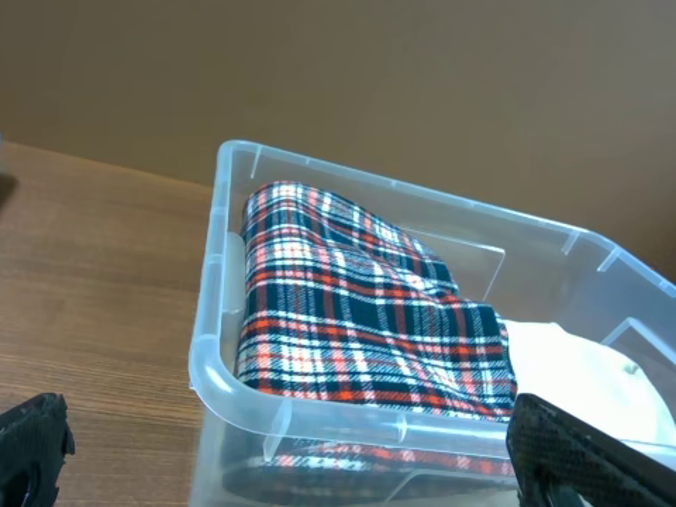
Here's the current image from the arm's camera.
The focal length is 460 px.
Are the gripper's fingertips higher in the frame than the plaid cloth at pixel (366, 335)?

no

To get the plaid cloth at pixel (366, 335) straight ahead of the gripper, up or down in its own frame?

down

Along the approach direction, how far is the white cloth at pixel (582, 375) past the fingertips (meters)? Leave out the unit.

0.200

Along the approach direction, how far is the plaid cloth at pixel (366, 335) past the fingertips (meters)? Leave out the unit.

0.132

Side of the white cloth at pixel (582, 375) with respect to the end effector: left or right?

right

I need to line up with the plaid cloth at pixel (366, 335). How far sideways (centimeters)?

right by 4.0

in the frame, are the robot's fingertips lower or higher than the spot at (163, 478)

higher

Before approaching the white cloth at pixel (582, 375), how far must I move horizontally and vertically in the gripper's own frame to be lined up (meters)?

right by 0.221, down by 0.162

